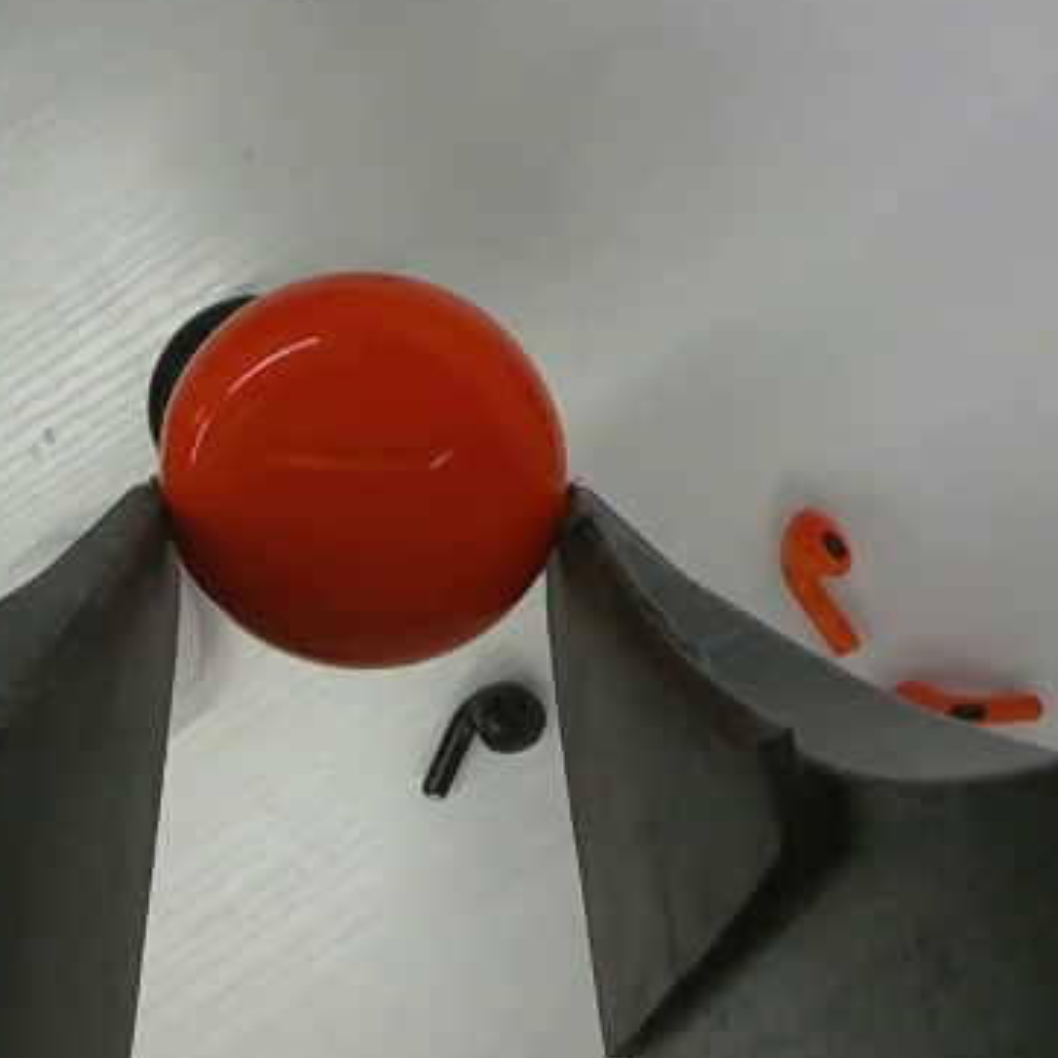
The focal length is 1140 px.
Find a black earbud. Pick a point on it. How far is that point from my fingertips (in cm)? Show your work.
Where the fingertips would meet: pixel (368, 510), depth ~ 14.9 cm
Black earbud: pixel (504, 714), depth ~ 24.6 cm
Ahead = object depth - fingertip depth = 24.6 - 14.9 = 9.7 cm
Right of the fingertips ~ 2.8 cm
Down from the fingertips ~ 5.5 cm
Straight-line distance = sqrt(ahead**2 + right**2 + down**2) = sqrt(9.7**2 + 2.8**2 + 5.5**2) = 11.5 cm
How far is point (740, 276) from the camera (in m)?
0.250
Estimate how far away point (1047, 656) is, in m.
0.239
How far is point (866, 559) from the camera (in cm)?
24.5
